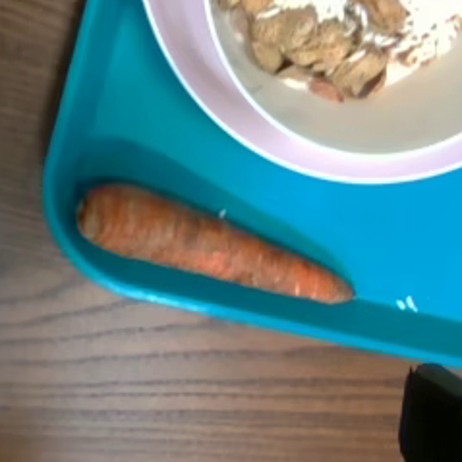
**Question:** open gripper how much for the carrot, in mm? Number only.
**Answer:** 22

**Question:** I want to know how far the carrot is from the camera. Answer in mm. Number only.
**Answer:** 231

